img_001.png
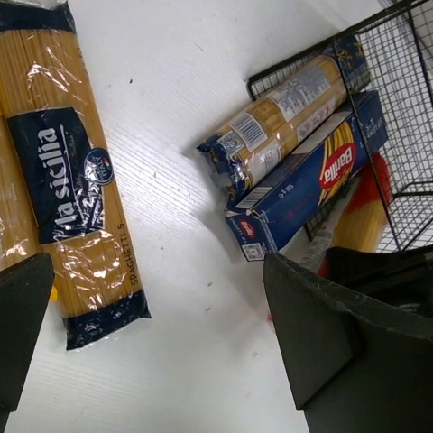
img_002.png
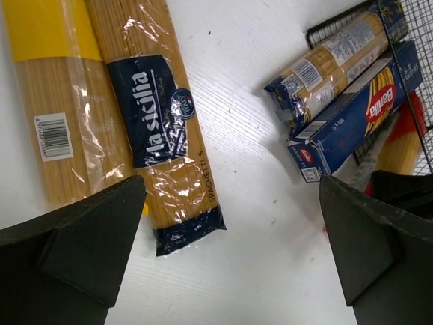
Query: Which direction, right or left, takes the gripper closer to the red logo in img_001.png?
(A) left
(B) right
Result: B
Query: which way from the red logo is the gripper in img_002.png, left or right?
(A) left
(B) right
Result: A
